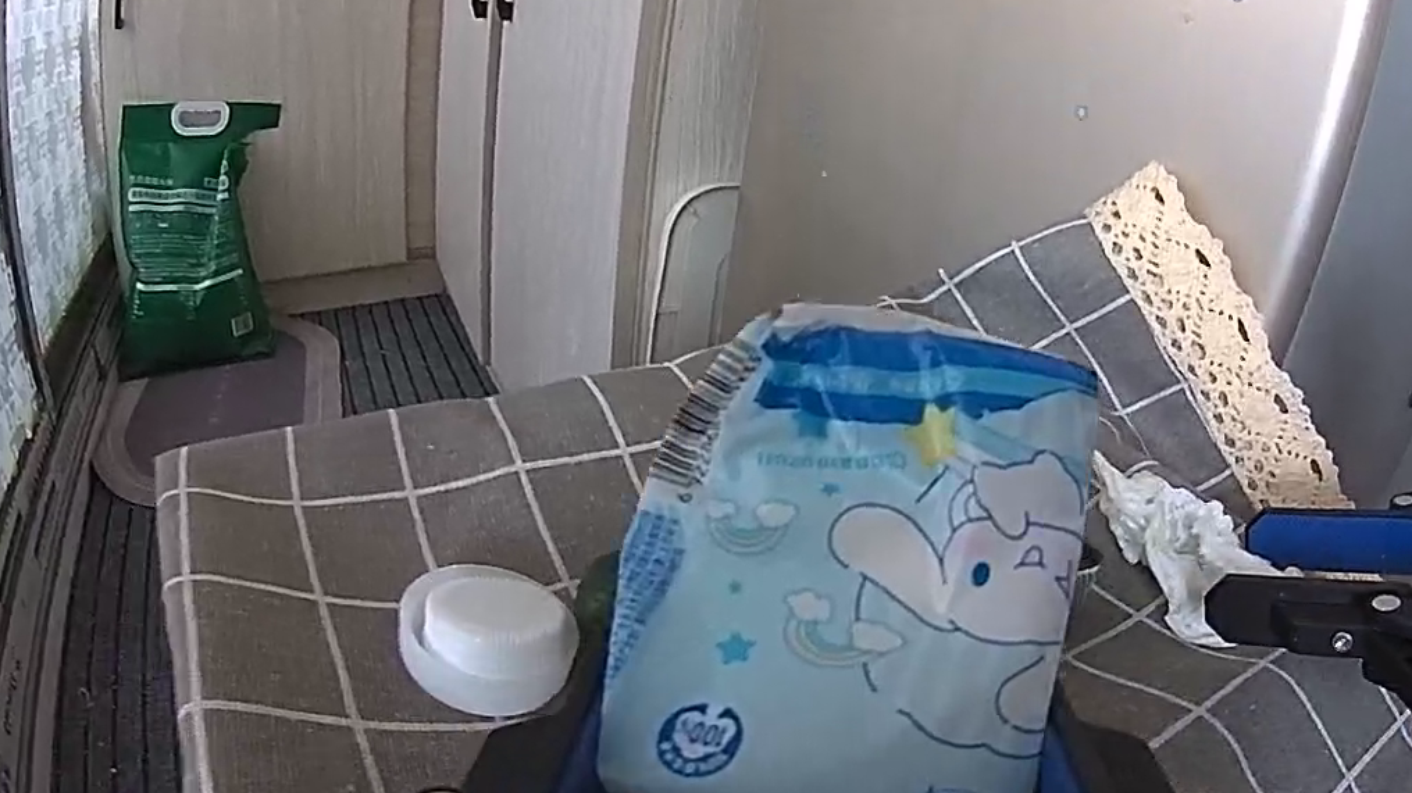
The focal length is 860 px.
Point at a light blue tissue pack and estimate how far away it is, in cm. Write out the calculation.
Position in the image: (856, 540)
Opposite edges: (626, 540), (1067, 618)
Size in pixels = √((1067 - 626)² + (618 - 540)²) = 448 px
Actual size ≈ 5.9 cm
Distance from the camera = focal length × actual size / size in pixels = 860 × 5.9 / 448 = 11.3 cm
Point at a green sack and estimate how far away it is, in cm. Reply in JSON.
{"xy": [192, 282], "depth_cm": 101.6}
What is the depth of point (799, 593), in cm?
10.3
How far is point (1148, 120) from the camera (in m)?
0.312
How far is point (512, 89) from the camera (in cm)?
84.8
